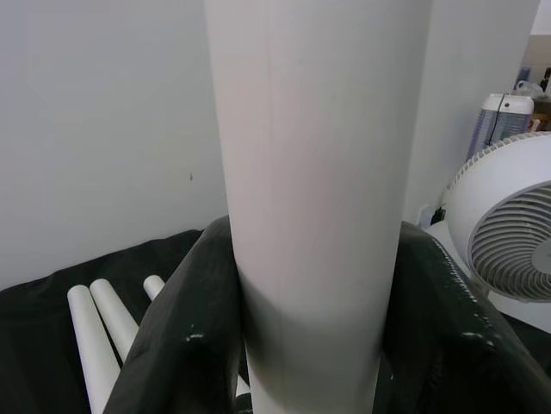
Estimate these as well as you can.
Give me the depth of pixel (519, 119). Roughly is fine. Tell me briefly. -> 1065 mm.
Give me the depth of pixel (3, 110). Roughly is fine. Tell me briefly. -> 414 mm.
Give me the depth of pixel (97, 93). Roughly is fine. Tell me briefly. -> 483 mm.
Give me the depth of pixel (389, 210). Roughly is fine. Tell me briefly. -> 60 mm.
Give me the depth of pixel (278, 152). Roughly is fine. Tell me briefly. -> 56 mm.
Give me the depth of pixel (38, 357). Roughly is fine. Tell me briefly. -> 372 mm.
